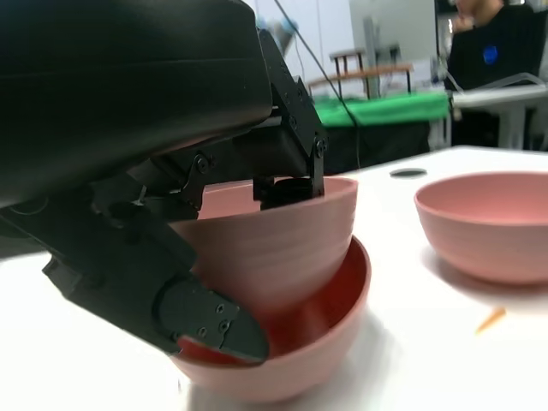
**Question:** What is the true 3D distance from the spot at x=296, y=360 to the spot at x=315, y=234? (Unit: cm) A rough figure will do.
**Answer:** 5 centimeters

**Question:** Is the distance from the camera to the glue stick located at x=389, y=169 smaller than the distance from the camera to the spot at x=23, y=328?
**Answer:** not in this picture

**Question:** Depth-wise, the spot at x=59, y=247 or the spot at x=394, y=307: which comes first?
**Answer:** the spot at x=59, y=247

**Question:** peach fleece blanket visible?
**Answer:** no

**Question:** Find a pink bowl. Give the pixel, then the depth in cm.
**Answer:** x=274, y=248, 12 centimeters

